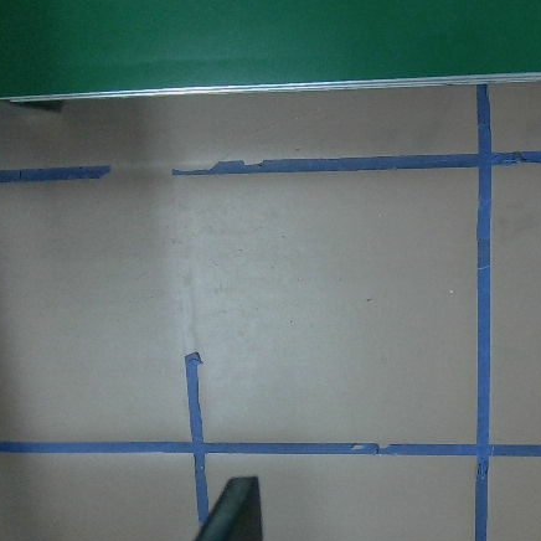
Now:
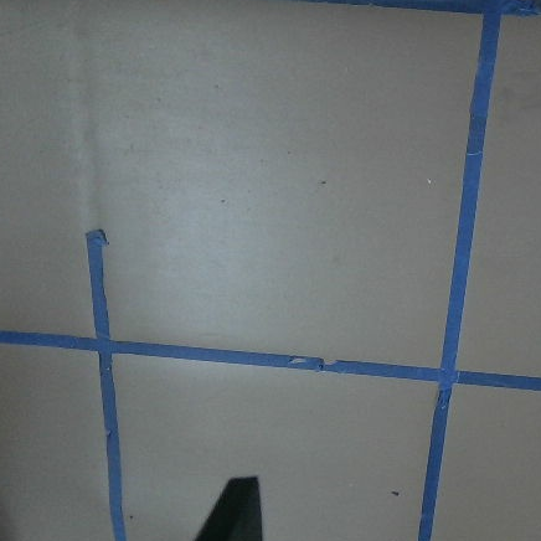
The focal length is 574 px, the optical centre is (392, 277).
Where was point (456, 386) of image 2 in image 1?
[491, 458]
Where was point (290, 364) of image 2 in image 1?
[352, 450]
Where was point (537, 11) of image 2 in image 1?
[517, 161]
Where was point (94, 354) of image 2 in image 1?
[190, 455]
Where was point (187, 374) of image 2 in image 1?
[267, 466]
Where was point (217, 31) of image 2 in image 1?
[283, 197]
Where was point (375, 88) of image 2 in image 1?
[402, 226]
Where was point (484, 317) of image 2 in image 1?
[508, 396]
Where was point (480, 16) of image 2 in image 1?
[476, 168]
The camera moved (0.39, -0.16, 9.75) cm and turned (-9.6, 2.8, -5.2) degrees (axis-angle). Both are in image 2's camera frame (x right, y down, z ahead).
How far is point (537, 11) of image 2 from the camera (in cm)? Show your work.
Same point in image 1: (517, 161)
Lens distortion: small
Without the rotation = (517, 161) rotated by (9.6, -2.8, 5.2) degrees = (508, 70)
Shift in y = 70 - 11 = 59 px
Pixels from centre = 70 - 277 = -207 px
Depth = (focal length · move down - pixels from centre · move ahead) / shift = (574 · (-0.16) - (-207) · 9.75) / 59 = (-91.84 - (-2018.25)) / 59 = 1926.41 / 59 = 32.7 cm
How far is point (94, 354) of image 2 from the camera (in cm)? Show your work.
Same point in image 1: (190, 455)
Lens distortion: small
Without the rotation = (190, 455) rotated by (9.6, -2.8, 5.2) degrees = (155, 337)
Shift in x = 155 - 94 = 61 px
Pixels from centre = 155 - 392 = -237 px
Depth = (focal length · move right - pixels from centre · move ahead) / shift = (574 · 0.39 - (-237) · 9.75) / 61 = (223.86 - (-2310.75)) / 61 = 2534.61 / 61 = 41.6 cm
